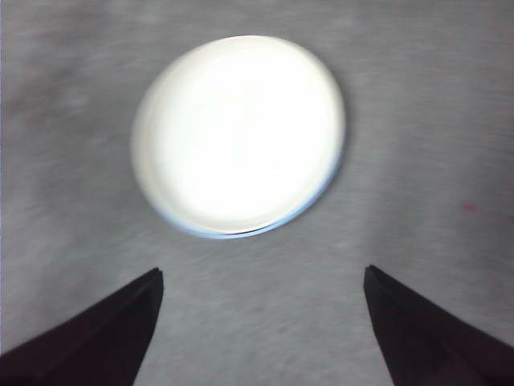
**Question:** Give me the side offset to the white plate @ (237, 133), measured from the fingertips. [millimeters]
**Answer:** 28 mm to the left.

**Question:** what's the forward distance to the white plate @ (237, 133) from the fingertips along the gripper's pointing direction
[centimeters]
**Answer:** 27.6 cm.

